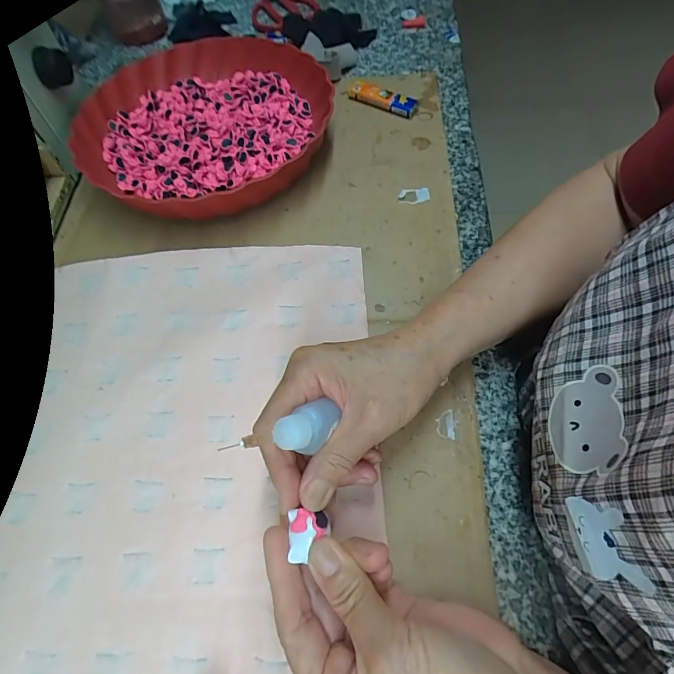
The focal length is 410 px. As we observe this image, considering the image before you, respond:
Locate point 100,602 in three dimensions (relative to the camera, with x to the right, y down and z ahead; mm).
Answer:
(-137, 154, 236)

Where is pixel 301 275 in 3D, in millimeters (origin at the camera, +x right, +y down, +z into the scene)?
(-30, -52, 340)

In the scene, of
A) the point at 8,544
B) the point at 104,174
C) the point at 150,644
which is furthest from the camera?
the point at 104,174

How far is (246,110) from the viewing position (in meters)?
0.421

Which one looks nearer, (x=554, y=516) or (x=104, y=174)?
(x=554, y=516)

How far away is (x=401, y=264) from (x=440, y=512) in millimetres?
193

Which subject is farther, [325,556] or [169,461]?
[169,461]

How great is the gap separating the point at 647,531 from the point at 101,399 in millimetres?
321

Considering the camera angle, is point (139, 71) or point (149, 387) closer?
point (149, 387)

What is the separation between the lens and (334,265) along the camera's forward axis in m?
0.345

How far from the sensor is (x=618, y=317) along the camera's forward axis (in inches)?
7.63

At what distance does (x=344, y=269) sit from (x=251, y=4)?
0.514m

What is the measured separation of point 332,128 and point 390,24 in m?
0.258

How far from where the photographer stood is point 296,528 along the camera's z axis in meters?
0.204

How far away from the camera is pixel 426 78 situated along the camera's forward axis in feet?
1.526

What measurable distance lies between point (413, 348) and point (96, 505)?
0.226 m

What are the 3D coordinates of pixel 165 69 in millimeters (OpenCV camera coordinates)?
(-185, -290, 440)

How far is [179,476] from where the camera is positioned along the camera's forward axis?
0.881 ft

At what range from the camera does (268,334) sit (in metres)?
0.317

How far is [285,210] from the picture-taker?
0.377m

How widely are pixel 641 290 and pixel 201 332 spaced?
281 millimetres

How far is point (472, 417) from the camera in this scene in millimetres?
278

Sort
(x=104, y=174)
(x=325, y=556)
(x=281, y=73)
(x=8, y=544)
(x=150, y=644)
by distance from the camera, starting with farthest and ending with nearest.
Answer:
(x=281, y=73)
(x=104, y=174)
(x=8, y=544)
(x=150, y=644)
(x=325, y=556)
